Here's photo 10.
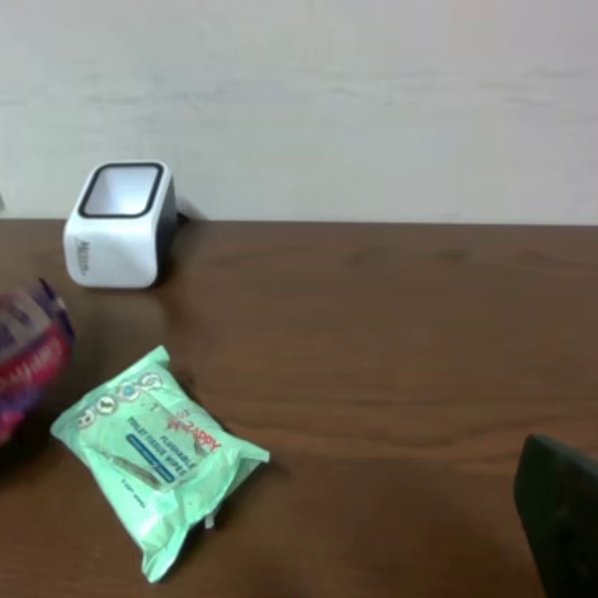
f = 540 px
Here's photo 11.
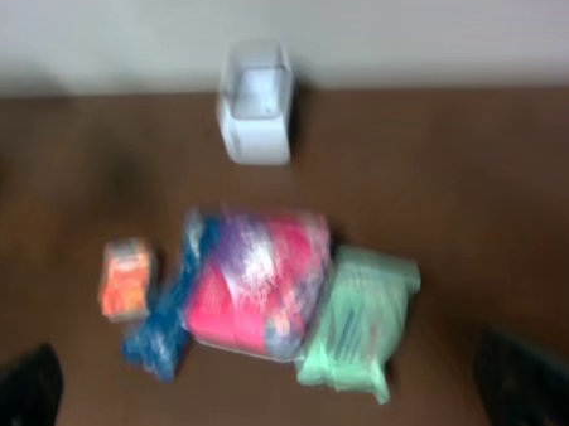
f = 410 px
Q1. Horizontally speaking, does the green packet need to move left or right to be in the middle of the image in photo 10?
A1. right

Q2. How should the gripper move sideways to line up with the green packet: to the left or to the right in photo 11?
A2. right

